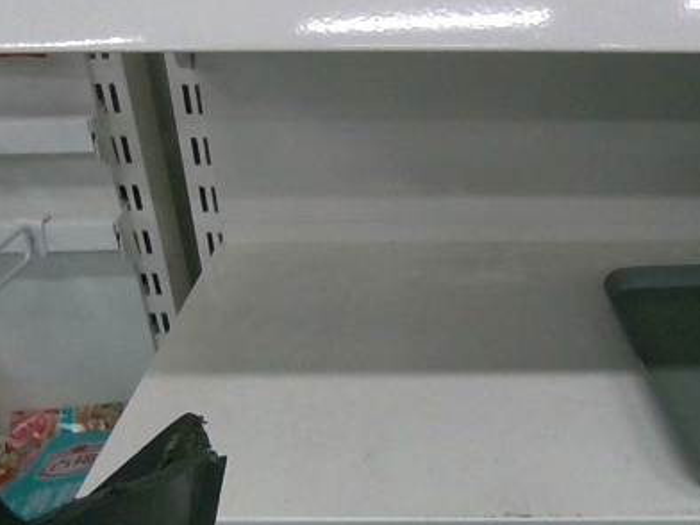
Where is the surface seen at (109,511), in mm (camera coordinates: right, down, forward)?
(-25, 27, 81)

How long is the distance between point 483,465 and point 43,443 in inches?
20.41

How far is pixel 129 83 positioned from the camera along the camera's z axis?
641 millimetres

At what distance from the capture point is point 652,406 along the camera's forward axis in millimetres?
456

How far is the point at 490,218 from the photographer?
65.8cm

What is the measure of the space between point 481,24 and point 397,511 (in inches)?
10.61

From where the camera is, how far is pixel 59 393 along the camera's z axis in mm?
792

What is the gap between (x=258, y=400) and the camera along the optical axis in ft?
1.635

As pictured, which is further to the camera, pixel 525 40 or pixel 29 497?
pixel 29 497

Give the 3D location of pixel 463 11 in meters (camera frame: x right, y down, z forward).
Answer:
(0.040, -0.088, 0.251)

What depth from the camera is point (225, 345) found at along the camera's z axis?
1.834 ft

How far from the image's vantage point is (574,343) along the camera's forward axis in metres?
0.526

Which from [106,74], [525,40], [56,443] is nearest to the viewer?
[525,40]

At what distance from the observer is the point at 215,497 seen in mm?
108

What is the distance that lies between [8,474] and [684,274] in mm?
660

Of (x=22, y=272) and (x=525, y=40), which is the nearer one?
(x=525, y=40)

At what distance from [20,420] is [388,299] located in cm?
44.6

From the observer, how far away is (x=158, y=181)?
69.0 cm

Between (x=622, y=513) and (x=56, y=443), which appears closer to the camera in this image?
(x=622, y=513)

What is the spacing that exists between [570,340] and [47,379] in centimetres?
53.9

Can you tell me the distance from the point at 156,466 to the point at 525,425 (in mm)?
395

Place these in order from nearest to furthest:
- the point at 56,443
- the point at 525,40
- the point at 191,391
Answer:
1. the point at 525,40
2. the point at 191,391
3. the point at 56,443

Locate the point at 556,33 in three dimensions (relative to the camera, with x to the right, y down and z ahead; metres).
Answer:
(0.072, -0.081, 0.248)
